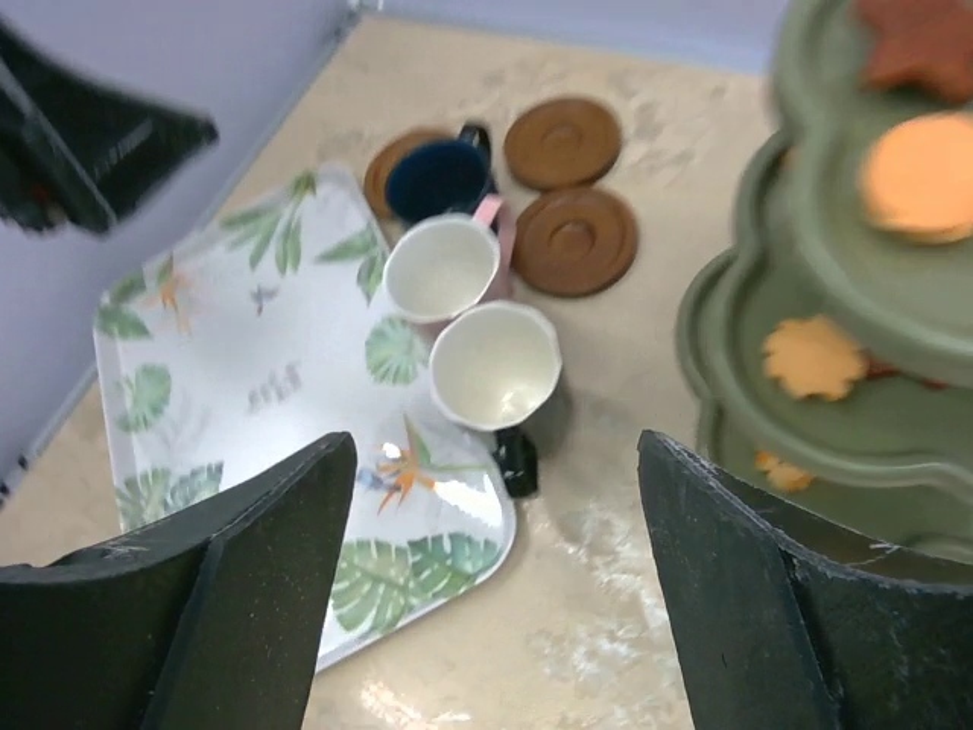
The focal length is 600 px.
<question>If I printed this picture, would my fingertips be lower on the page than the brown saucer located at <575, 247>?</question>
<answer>Yes.</answer>
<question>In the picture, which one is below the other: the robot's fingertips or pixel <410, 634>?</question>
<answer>In the picture, pixel <410, 634> is below the robot's fingertips.</answer>
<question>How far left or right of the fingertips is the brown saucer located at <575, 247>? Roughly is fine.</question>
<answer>Maybe 7 cm right.</answer>
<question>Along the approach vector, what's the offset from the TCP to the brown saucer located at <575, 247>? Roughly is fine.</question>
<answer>Roughly 33 cm ahead of the tips.</answer>
